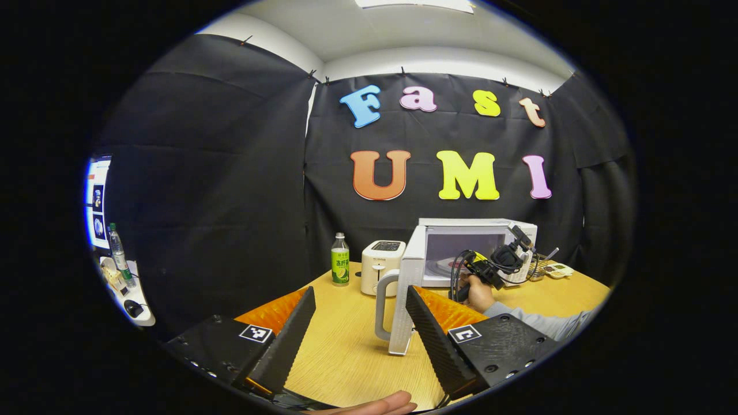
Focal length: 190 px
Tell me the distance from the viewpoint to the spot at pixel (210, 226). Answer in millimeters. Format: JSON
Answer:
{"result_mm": 541}
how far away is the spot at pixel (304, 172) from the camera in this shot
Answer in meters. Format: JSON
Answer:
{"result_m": 1.008}
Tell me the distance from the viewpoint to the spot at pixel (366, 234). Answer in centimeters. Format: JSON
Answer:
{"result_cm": 92.8}
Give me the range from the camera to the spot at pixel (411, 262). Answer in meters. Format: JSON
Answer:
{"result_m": 0.210}
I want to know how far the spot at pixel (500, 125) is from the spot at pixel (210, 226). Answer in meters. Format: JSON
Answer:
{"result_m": 1.559}
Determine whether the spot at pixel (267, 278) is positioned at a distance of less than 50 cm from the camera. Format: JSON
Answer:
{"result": false}
